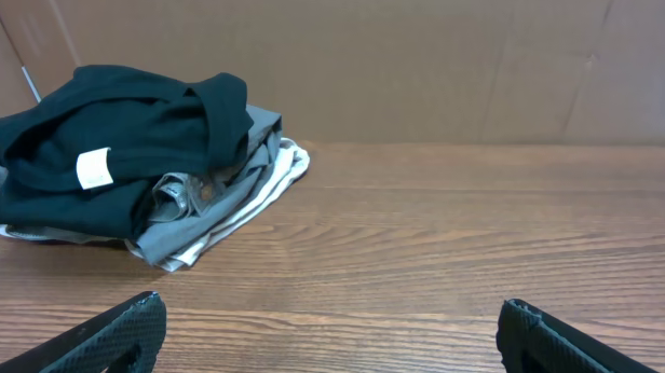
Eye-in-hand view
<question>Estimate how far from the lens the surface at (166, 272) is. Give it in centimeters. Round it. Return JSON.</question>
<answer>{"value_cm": 34}</answer>
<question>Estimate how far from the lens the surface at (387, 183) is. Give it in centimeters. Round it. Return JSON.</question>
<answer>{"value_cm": 49}</answer>
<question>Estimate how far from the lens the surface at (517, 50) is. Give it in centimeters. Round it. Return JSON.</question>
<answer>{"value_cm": 53}</answer>
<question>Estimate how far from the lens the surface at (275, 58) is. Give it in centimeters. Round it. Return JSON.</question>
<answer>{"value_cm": 55}</answer>
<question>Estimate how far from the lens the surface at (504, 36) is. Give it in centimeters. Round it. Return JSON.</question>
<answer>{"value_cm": 52}</answer>
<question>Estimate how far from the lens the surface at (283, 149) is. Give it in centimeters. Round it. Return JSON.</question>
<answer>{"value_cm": 49}</answer>
